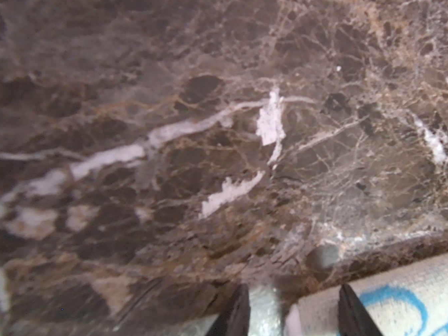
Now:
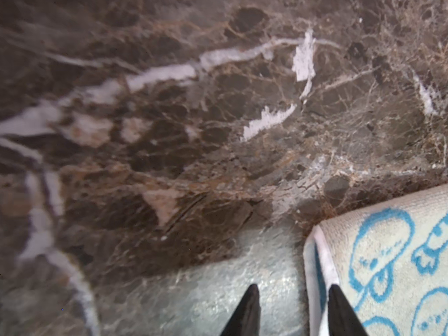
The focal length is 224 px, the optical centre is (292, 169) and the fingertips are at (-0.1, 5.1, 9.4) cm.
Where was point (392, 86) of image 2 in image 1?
[387, 136]
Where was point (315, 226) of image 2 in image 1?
[294, 306]
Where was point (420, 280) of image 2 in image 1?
out of view
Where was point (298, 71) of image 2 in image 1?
[264, 134]
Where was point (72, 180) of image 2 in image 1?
[17, 275]
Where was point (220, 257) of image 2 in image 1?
out of view
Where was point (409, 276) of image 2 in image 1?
out of view
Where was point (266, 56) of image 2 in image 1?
[224, 123]
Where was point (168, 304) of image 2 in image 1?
out of view
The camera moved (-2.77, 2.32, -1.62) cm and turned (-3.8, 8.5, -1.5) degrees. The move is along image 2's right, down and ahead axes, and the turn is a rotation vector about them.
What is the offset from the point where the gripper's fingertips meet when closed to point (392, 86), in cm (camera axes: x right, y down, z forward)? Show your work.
Match in image 1: (387, 136)
Lens distortion: small
Corrected for the turn = (387, 136) rotated by (3.8, -8.5, 1.5) degrees = (352, 125)
Disparity in x = 352 - 392 = -40 px
Pixels from centre = 352 - 292 = 60 px
Depth = (focal length × move right - pixels from centre × move ahead) / disparity = (224 × (-2.77) - 60 × (-1.62)) / (-40) = (-620.48 - (-97.2)) / (-40) = -523.28 / (-40) = 13.1 cm
Right of the camera ≈ 5.9 cm
Down from the camera ≈ -4.5 cm
From the fingertips = (right, down, depth) - fingertips = (5.9, -4.5, 13.1) - (-0.1, 5.1, 9.4) = (6.0, -9.6, 3.7) cm
Would closing now pinch that exact spot? no
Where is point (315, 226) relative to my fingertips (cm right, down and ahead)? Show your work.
Match in image 1: (294, 306)
Lens distortion: small
Corrected for the turn = (294, 306) rotated by (3.8, -8.5, 1.5) degrees = (258, 287)
Disparity in y = 287 - 226 = 61 px
Pixels from centre = 287 - 169 = 118 px
Depth = (focal length × move down - pixels from centre × move ahead) / disparity = (224 × 2.32 - 118 × (-1.62)) / 61 = (519.68 - (-191.16)) / 61 = 710.84 / 61 = 11.7 cm
Right of the camera ≈ 1.2 cm
Down from the camera ≈ 2.8 cm
From the fingertips = (right, down, depth) - fingertips = (1.2, 2.8, 11.7) - (-0.1, 5.1, 9.4) = (1.3, -2.3, 2.3) cm
Would closing now pinch that exact spot? no
